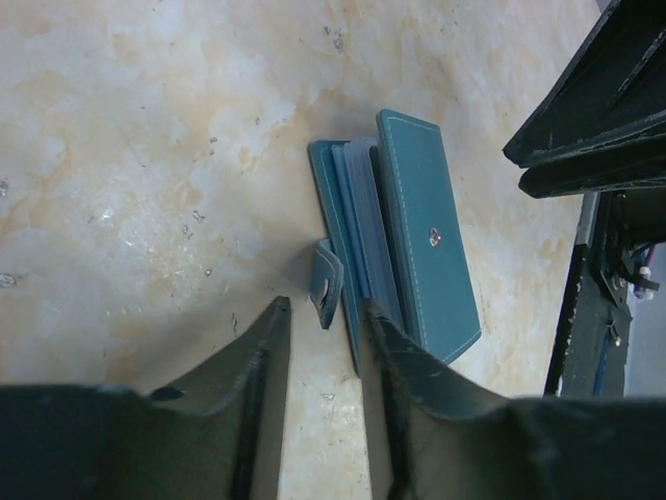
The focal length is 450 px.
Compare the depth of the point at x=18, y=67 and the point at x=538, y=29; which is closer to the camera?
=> point at x=18, y=67
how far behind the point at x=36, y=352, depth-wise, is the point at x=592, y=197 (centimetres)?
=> 31.2
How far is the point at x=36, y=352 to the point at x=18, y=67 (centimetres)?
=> 7.7
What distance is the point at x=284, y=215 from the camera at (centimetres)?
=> 17.6
